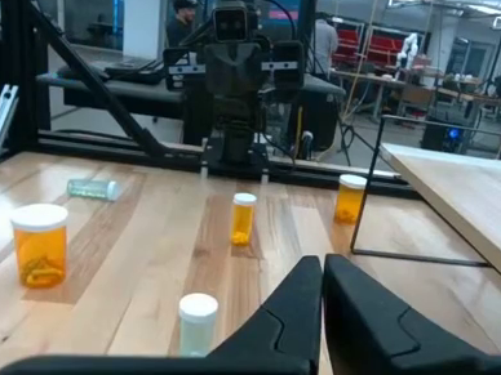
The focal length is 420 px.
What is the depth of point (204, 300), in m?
0.295
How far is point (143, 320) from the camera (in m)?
0.360
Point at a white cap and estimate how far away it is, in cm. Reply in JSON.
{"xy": [35, 218], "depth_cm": 35.8}
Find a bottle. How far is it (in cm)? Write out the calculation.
Pixel: (92, 188)
Opposite edges: (67, 188), (117, 191)
Apparent size = √((117 - 67)² + (191 - 188)²) = 50 px
Real size ≈ 7.2 cm
Distance = focal length × real size / apparent size = 420 × 7.2 / 50 = 60.5 cm
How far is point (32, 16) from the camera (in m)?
0.635
